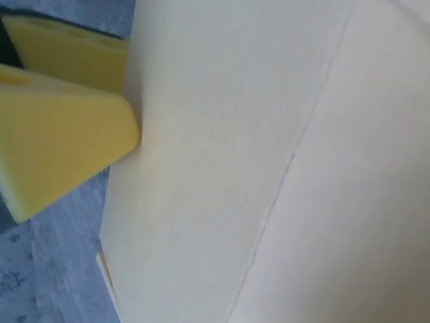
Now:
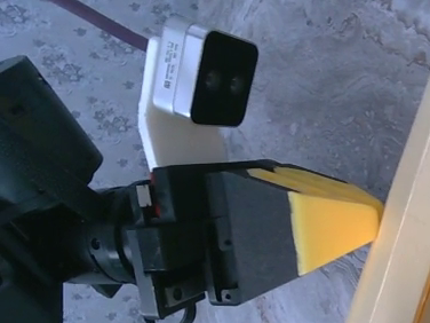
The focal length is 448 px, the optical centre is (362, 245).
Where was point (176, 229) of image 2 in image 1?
out of view
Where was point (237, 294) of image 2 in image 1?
moved
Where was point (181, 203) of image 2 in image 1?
moved
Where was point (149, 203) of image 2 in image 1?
moved
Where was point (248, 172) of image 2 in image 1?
moved
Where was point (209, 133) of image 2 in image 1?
moved
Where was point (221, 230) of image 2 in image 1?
out of view
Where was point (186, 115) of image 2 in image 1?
moved
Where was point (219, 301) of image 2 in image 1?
moved
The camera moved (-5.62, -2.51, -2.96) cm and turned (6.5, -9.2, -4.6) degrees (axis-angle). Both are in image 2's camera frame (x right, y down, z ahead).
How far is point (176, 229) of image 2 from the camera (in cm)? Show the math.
Match in image 1: out of view, so can't triangulate
Estimated depth ≈ 19.5 cm
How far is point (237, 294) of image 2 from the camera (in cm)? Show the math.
Match in image 1: it moved, so can't triangulate
Estimated depth ≈ 20.5 cm
